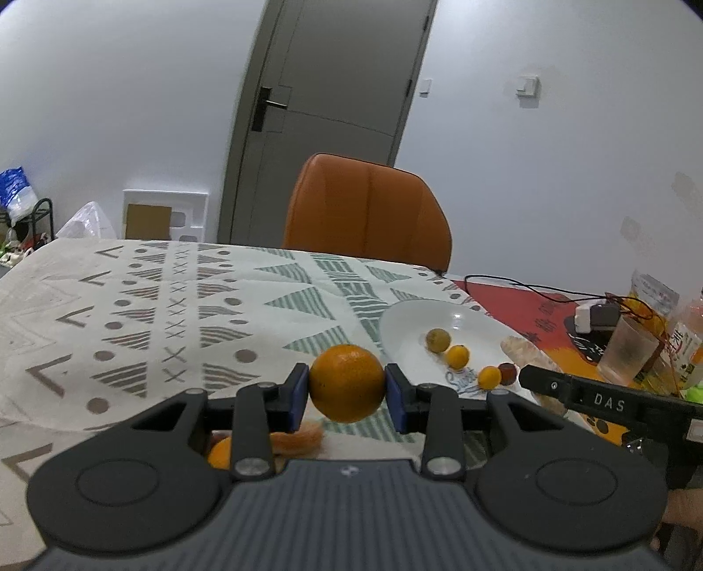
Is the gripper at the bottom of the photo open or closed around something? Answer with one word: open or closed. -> Closed
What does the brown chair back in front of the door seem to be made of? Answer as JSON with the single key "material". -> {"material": "leather"}
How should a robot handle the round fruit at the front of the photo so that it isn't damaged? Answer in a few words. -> Gently, without squeezing hard
Depth of the spot at (416, 191) from the viewer? -> 0.869 metres.
Range to the small orange kumquat-like fruits near (457, 356)? -> 0.323 metres.
